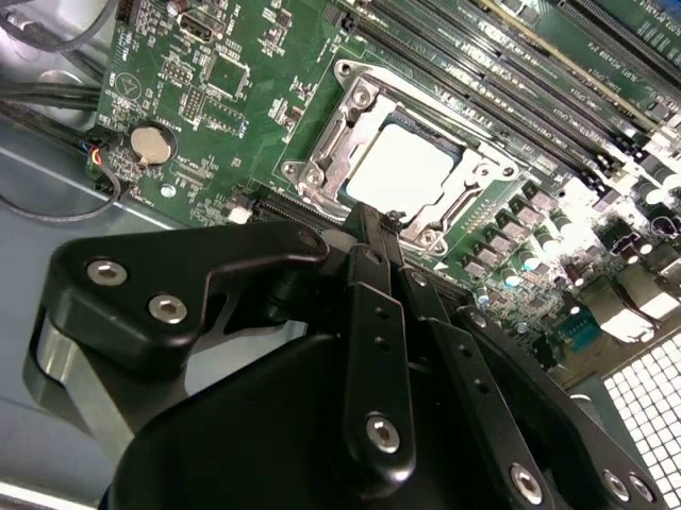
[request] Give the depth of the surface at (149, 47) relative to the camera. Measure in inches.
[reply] about 7.3 in
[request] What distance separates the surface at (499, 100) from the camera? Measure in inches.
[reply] about 7.4 in
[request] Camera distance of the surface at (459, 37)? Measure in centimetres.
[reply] about 17.2 cm
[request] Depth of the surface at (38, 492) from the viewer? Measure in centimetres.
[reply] about 12.0 cm
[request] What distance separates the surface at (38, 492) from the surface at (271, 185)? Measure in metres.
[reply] about 0.155 m
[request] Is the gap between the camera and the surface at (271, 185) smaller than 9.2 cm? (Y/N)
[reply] N
